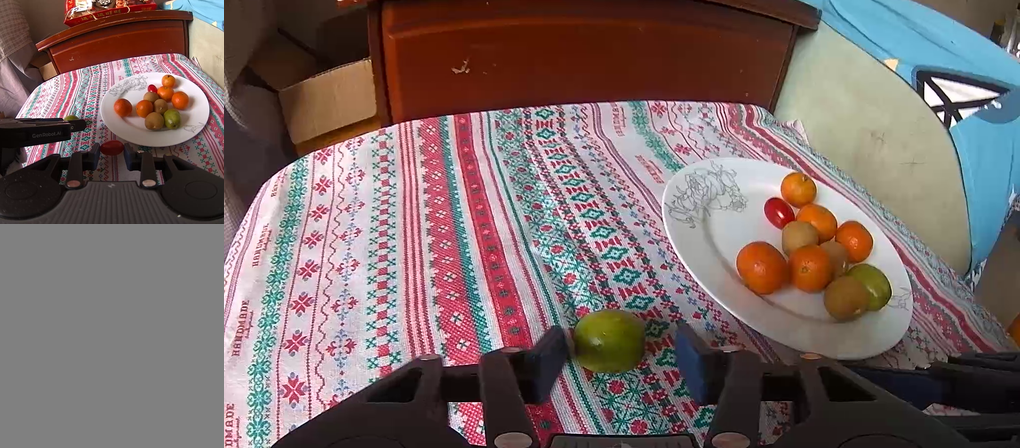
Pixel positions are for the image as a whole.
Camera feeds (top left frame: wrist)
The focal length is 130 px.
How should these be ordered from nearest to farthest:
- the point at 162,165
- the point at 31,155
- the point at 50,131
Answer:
1. the point at 162,165
2. the point at 50,131
3. the point at 31,155

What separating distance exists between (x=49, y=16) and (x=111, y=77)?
649 mm

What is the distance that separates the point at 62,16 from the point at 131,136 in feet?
2.580

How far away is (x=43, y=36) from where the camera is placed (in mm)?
626

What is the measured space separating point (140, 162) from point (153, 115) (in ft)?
0.333

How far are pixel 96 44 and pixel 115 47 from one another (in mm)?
59

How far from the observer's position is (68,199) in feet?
0.141

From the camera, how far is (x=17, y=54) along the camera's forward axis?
1.377ft

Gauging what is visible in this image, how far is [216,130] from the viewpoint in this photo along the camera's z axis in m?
0.153

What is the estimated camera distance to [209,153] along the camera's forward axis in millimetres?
133

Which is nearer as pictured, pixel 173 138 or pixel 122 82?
pixel 173 138

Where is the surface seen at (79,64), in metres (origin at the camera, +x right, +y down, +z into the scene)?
(-0.102, -0.151, 0.381)

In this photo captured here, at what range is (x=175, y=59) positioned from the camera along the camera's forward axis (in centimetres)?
34.5

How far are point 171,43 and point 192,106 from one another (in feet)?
0.823

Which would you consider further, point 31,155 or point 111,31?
point 111,31

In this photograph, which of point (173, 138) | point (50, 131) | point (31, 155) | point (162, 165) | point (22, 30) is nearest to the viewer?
point (162, 165)

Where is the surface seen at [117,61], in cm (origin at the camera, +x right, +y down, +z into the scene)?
(1.6, -15.5, 37.0)

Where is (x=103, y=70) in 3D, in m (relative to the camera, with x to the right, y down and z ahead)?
(-0.026, -0.128, 0.377)

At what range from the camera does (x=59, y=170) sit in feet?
0.254

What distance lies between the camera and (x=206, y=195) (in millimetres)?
38

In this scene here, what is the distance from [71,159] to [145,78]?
25.9cm

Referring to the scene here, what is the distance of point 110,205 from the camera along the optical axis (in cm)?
4.2

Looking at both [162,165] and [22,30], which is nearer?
[162,165]
